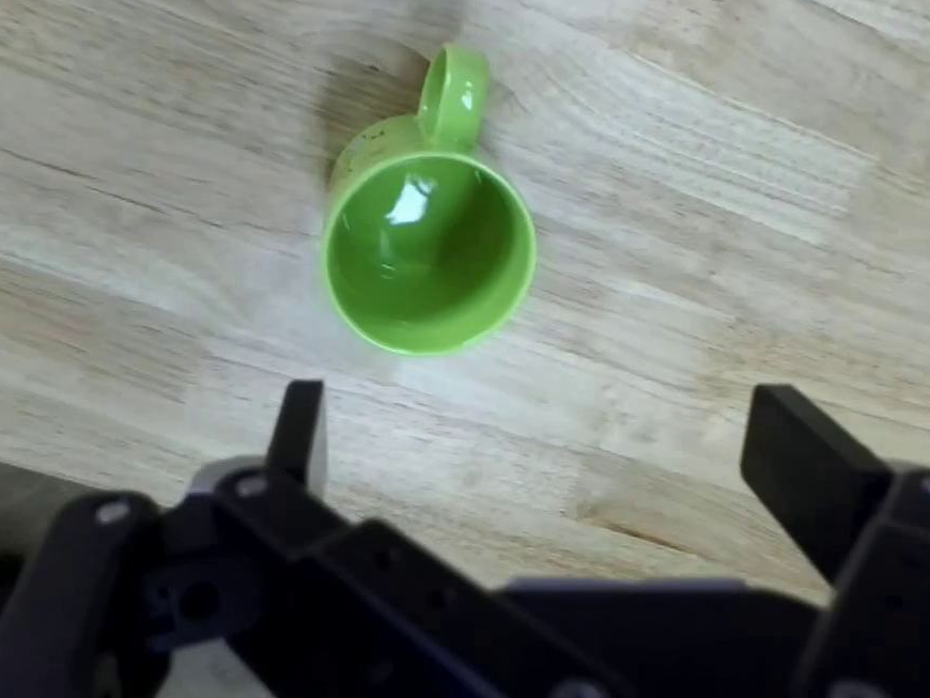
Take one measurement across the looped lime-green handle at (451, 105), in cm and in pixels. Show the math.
Physical size ≈ 4.2 cm
Endpoints: (443, 147), (463, 47)
Size in pixels = √((463 - 443)² + (147 - 47)²) = 102 px
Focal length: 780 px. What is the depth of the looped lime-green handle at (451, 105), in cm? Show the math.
Depth = focal length × physical size / size in pixels = 780 × 4.2 / 102 = 32.1 cm
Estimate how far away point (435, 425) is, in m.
0.450
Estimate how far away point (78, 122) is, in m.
0.372
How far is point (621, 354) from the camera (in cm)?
43.8
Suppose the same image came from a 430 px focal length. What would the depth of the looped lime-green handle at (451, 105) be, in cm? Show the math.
Depth = focal length × physical size / size in pixels = 430 × 4.2 / 102 = 17.7 cm
